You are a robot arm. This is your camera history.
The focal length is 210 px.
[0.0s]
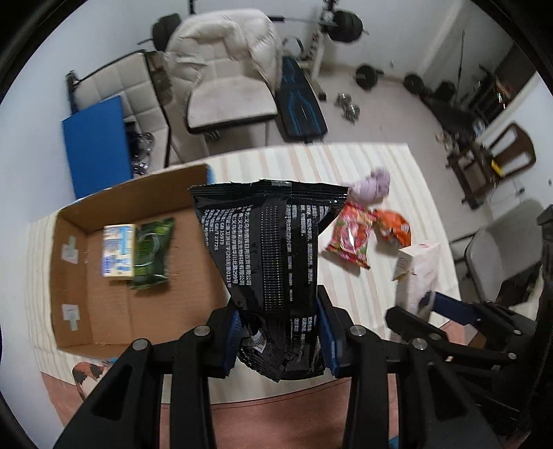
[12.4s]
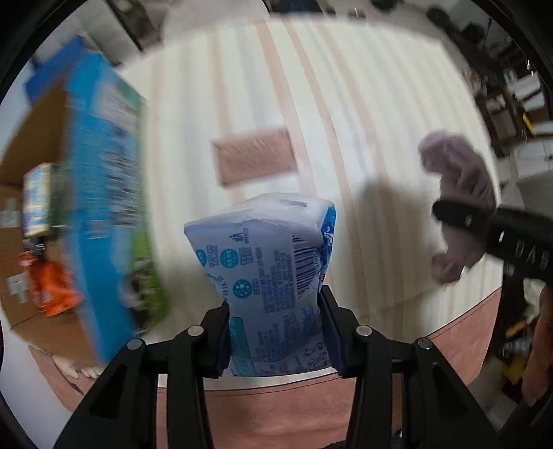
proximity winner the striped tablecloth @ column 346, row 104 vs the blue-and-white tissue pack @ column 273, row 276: blue-and-white tissue pack
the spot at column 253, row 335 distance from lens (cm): 8.4
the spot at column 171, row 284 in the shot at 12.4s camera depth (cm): 16.3
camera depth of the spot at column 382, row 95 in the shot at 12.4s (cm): 13.3
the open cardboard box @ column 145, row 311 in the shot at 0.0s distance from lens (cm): 27.7
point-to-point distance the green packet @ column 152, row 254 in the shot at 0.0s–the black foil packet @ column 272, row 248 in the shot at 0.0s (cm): 24.7
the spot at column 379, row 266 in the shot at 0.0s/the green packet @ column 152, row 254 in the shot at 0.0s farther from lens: spot at column 379, row 266 in the shot at 0.0s
